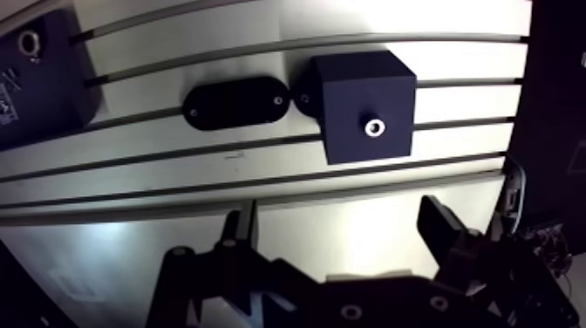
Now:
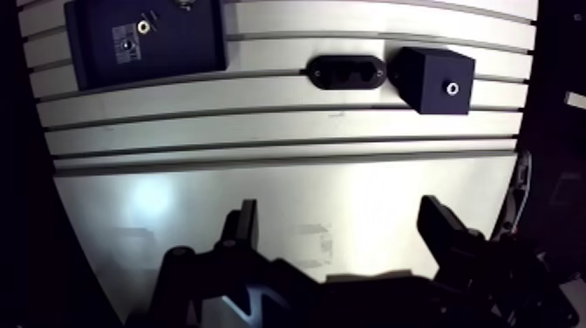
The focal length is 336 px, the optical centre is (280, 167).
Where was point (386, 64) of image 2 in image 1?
[289, 84]
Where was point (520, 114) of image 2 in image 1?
[509, 125]
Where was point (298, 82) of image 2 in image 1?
[178, 123]
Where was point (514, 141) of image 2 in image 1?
[501, 159]
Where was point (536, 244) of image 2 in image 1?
[551, 215]
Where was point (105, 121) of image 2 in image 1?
[15, 176]
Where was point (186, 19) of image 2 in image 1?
[40, 72]
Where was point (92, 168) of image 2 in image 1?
[20, 218]
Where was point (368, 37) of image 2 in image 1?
[257, 51]
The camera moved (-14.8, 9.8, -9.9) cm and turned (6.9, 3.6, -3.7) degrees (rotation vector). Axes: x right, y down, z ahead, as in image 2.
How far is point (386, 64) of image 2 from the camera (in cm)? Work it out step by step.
In image 1: (289, 84)
Lens distortion: too large to triangulate
Depth ≈ 42.0 cm
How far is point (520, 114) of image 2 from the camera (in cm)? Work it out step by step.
In image 1: (509, 125)
Lens distortion: too large to triangulate
Depth ≈ 45.7 cm
